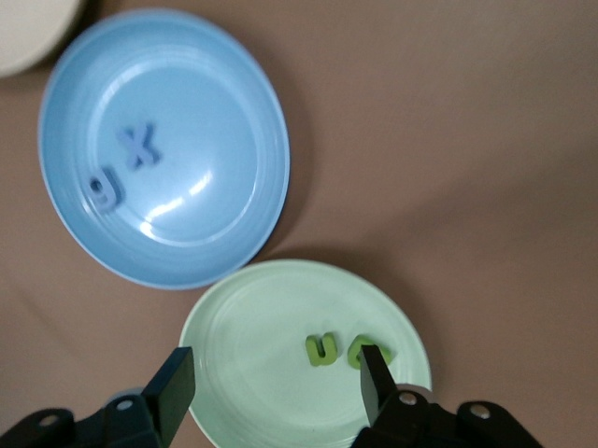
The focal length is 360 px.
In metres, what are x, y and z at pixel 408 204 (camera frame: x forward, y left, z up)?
(0.264, -0.079, 0.015)

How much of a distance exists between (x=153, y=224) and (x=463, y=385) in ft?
0.922

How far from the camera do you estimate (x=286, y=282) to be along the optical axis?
0.930ft

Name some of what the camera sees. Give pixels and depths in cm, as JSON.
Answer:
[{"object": "green plate", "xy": [243, 344], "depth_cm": 30.5}]

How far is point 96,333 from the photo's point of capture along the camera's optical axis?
0.336 metres

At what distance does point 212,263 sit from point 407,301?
0.506 ft

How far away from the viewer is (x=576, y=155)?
23.9 cm

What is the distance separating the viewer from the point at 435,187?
0.258m

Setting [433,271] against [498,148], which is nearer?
[498,148]

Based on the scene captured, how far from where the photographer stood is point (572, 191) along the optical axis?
244 mm

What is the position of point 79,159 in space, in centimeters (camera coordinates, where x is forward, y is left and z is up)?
(29.0, 17.9, 5.4)

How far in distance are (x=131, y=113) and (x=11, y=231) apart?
0.559 ft

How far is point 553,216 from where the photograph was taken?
0.249m

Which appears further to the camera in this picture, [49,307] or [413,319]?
[49,307]

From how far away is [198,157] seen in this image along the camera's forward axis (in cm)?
27.8

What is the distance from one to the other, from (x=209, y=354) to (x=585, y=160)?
12.39 inches

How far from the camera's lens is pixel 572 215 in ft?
0.809

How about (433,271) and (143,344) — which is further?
(143,344)
